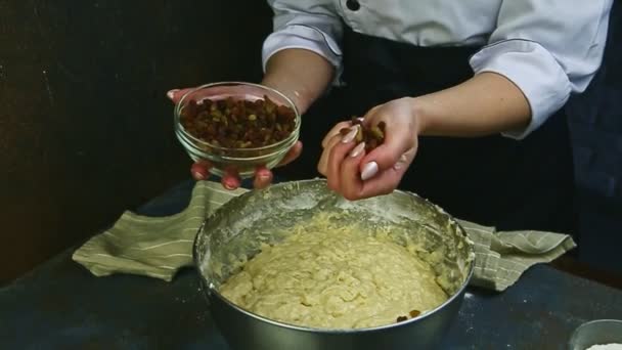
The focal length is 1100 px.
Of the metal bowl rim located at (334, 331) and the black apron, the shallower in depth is the metal bowl rim.
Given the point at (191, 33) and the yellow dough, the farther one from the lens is the point at (191, 33).
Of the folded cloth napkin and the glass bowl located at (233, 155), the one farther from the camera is the folded cloth napkin.
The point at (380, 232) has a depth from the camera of 119.7 cm.
